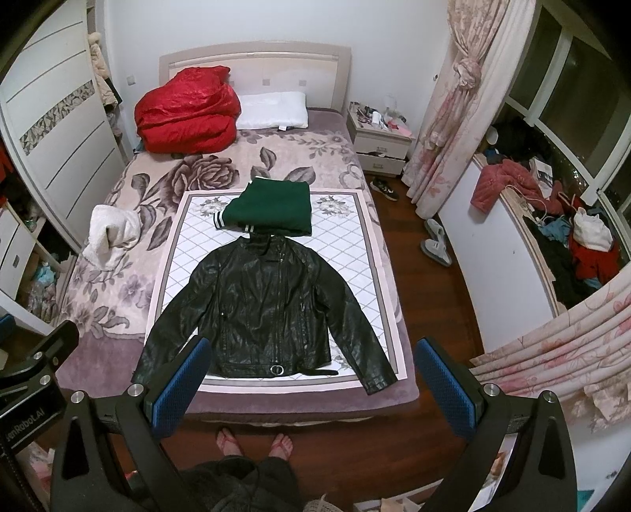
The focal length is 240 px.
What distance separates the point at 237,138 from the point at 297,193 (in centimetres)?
70.1

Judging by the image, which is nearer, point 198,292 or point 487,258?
point 198,292

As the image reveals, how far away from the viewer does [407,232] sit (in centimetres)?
174.9

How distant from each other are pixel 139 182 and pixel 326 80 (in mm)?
1551

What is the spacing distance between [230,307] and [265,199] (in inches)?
18.93

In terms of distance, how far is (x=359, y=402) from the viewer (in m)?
0.688

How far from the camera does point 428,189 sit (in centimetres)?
169.3

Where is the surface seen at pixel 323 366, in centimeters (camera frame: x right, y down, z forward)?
(3.0, 31.8, 73.8)

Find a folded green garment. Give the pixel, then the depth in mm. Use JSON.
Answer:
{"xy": [272, 212], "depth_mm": 960}

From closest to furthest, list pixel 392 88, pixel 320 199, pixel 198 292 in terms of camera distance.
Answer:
pixel 198 292 < pixel 320 199 < pixel 392 88

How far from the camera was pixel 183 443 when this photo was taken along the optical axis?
2.774 ft

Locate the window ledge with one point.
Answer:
[534,251]

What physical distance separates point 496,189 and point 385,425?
147.9 centimetres

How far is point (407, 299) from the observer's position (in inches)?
56.70

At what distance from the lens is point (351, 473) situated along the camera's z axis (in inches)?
34.45

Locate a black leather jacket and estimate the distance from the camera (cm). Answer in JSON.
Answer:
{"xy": [268, 310], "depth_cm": 80.5}

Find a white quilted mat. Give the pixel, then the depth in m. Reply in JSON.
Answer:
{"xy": [185, 244], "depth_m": 0.897}

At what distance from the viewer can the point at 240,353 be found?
2.376 ft

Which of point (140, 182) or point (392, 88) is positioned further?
point (392, 88)

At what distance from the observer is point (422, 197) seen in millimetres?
1778

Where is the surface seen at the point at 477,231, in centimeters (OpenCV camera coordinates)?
(109.3, -23.9, 134.1)
